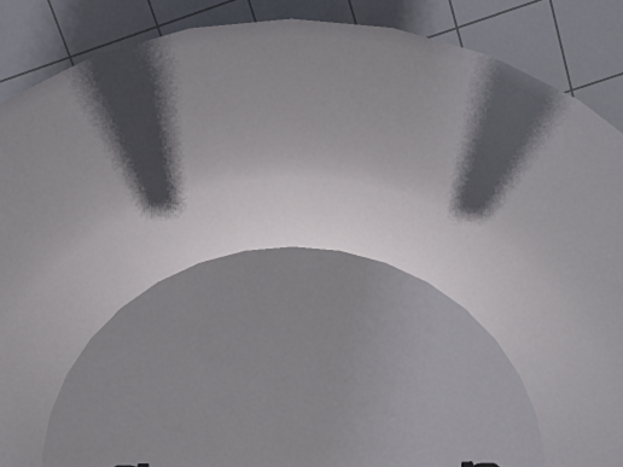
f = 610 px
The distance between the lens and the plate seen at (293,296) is 6 in.
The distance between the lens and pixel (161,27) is 5 in.
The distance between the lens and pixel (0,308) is 5 in.
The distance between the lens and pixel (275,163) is 5 in.
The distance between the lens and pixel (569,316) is 5 in.
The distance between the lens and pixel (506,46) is 5 in.
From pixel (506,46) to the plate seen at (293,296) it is 3 in.
